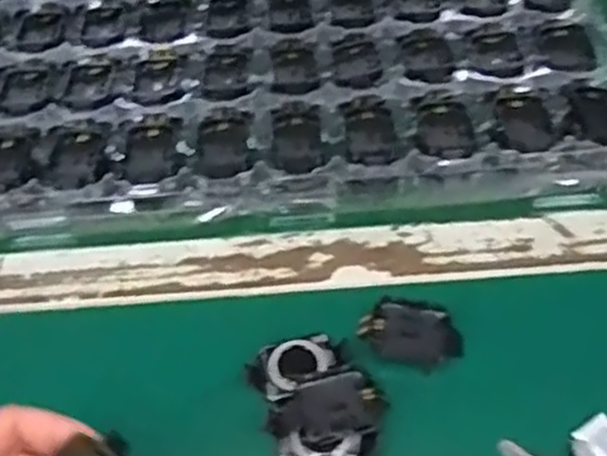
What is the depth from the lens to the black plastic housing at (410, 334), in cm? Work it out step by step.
Edges: (358, 324), (463, 349)
Physical span across the line of sight ≈ 5.8 cm
Apparent span = sqrt((463 - 358)^2 + (349 - 324)^2) = 108 px
Focal length ≈ 760 px
Depth = focal length * physical span / apparent span = 760 * 5.8 / 108 = 40.8 cm
